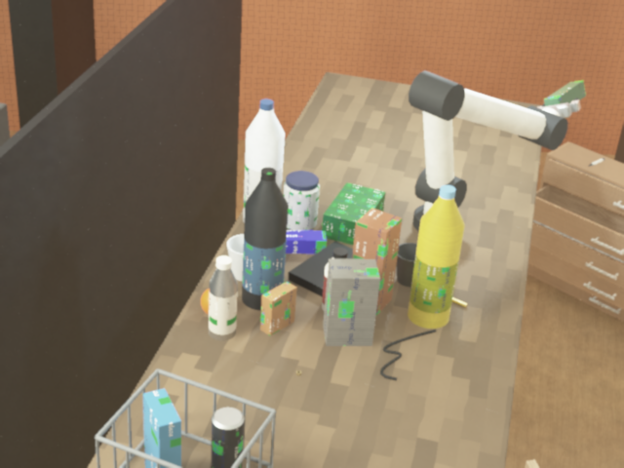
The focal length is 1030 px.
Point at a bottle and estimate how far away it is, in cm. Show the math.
Location: (222, 301)
Endpoints: (209, 297), (236, 298)
Size in the image = sqrt((236 - 209)**2 + (298 - 297)**2) = 27 px
Actual size ~ 5.4 cm
Distance from the camera = focal length * actual size / size in the image = 1030 * 5.4 / 27 = 206.0 cm
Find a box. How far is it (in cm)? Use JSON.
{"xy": [350, 211], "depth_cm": 241.2}
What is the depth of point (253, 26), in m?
4.593
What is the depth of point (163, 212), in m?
2.830
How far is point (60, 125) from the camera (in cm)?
208.2
